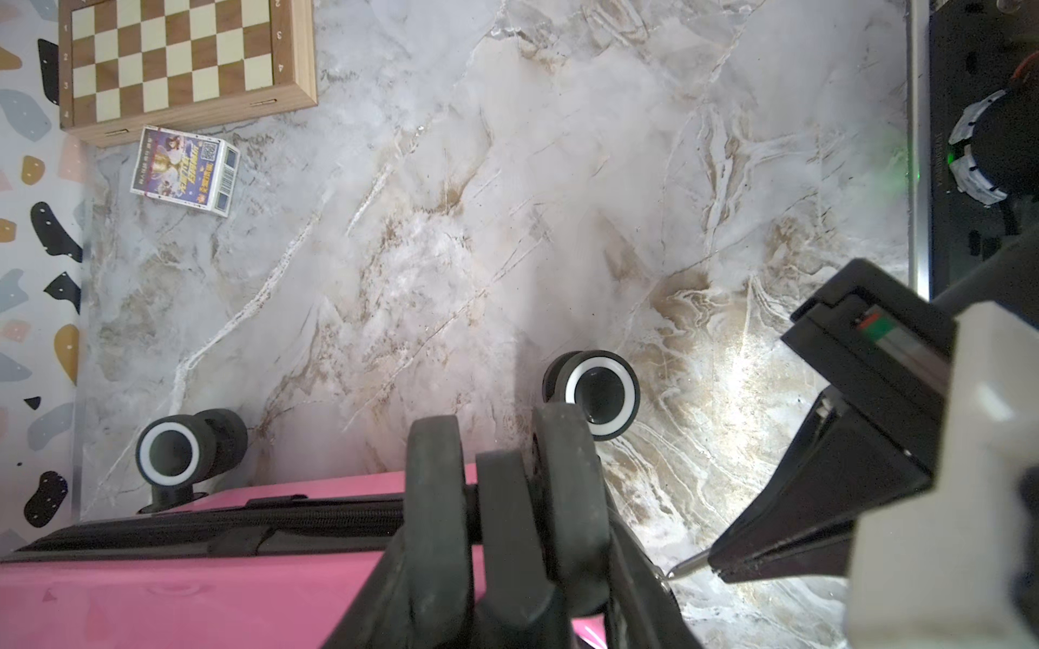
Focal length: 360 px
1. width of the small printed box?
2 inches.
2. Next, the distance between the wooden chessboard @ x=178, y=64 and the small printed box @ x=185, y=170.
3 inches.
3. real length of the small printed box?
3 inches.
4. What's the depth to the black caster wheel @ x=593, y=379?
9 inches.
